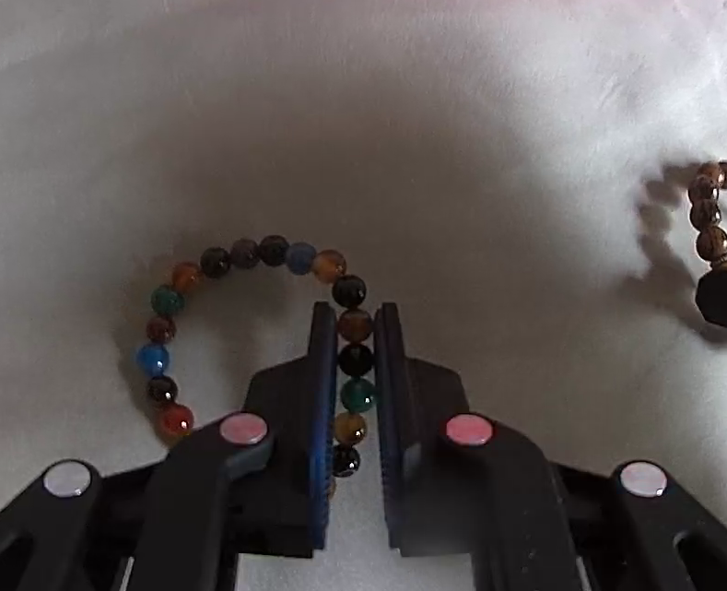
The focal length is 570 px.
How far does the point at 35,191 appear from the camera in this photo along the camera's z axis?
0.138m

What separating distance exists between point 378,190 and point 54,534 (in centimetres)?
12.2

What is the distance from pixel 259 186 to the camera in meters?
0.151

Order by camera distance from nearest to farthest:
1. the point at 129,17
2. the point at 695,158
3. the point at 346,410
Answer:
the point at 346,410 < the point at 129,17 < the point at 695,158

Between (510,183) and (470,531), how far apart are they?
4.58 inches

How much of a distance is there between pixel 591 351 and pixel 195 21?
15.9 cm

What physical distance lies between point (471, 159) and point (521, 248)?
3.1 centimetres

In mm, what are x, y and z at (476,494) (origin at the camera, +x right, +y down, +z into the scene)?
(16, 29, 77)

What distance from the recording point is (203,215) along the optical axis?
0.146 metres

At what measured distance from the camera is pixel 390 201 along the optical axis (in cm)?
15.7

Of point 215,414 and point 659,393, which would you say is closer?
point 215,414

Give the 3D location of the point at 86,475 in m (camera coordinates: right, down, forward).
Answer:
(-0.039, 0.028, 0.073)

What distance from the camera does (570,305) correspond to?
15.9 cm

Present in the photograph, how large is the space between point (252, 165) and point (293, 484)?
99 millimetres

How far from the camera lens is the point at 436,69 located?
6.78 inches

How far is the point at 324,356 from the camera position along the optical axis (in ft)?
0.347

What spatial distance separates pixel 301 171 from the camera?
0.155m

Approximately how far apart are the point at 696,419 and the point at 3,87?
0.243 meters

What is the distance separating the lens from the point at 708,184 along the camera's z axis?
16.7 cm

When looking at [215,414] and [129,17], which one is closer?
[215,414]

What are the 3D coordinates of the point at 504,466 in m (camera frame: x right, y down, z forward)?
(0.020, 0.025, 0.076)

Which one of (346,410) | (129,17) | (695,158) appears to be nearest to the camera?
(346,410)
